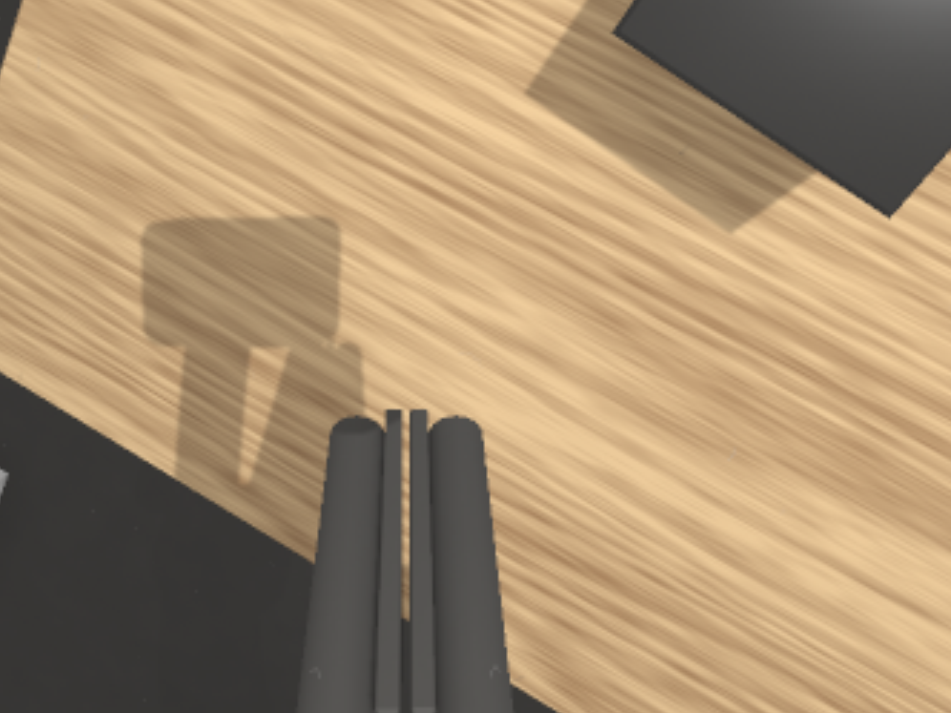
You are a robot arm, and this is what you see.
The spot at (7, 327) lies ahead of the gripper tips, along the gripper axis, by 0.150 m.
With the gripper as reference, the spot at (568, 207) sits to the right.
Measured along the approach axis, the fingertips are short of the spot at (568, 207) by 0.120 m.
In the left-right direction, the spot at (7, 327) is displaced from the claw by 0.130 m to the left.
